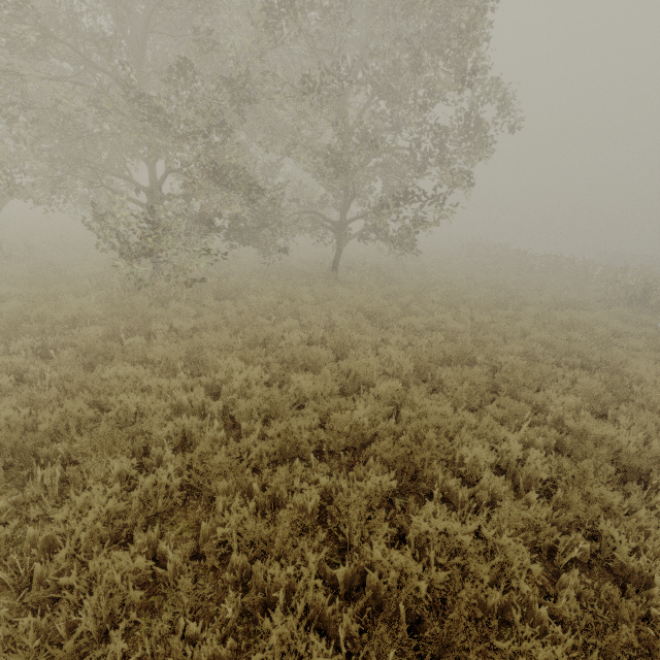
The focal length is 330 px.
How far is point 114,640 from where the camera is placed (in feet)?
7.77

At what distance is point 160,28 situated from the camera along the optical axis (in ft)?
36.0

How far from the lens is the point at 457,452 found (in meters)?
4.53

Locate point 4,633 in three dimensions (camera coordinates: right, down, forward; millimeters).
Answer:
(-2530, 2362, 2566)

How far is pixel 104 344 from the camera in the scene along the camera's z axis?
21.0 ft

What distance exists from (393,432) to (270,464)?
6.37 ft

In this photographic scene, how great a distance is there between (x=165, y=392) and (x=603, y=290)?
75.9 ft

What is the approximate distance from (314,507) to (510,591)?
196cm

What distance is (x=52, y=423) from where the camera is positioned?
4.21m

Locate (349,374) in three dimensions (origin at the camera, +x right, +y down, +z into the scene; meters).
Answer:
(0.37, 0.87, 6.41)

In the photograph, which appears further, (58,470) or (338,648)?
(58,470)

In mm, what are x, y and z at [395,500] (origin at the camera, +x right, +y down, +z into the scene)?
(826, 2154, 4164)

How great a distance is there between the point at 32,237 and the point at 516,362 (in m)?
21.5

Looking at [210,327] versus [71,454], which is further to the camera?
[210,327]

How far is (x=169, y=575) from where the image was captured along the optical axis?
294cm

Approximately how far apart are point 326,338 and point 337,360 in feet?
1.90

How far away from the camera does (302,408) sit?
5859 millimetres

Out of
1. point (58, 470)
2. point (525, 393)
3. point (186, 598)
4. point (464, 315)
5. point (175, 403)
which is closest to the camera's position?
point (186, 598)

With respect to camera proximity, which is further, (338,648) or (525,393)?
(525,393)

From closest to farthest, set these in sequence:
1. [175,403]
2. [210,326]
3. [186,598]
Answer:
[186,598], [175,403], [210,326]

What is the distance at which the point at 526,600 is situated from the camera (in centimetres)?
296

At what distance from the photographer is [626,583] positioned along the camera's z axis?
3240mm

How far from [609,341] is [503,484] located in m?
8.32
